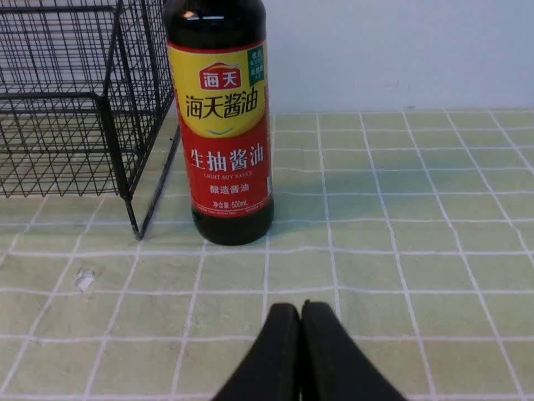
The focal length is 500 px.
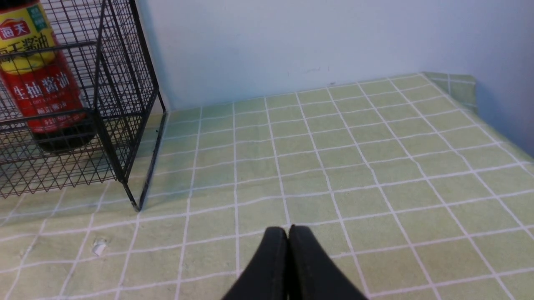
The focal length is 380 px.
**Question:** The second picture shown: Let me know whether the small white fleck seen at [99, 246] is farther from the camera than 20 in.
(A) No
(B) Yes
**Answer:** A

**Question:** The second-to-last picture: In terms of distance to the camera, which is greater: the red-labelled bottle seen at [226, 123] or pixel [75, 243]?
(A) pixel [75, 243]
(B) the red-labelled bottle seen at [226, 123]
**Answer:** A

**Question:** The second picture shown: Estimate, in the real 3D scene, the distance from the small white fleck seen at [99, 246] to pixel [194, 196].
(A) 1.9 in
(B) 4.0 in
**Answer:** B

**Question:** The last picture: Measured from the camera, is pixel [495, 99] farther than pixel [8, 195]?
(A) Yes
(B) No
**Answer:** A

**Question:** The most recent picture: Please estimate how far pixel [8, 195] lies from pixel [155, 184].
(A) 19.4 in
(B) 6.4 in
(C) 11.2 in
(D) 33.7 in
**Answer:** B

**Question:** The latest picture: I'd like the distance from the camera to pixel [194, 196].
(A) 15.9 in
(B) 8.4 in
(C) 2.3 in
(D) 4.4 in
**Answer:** A

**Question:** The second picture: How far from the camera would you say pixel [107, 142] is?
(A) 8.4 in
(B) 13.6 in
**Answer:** B

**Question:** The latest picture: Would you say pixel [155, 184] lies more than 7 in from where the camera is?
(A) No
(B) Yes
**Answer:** B

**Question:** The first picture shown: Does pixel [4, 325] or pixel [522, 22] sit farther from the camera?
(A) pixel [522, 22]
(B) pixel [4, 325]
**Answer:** A

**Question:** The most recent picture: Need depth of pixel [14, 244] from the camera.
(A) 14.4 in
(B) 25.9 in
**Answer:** A

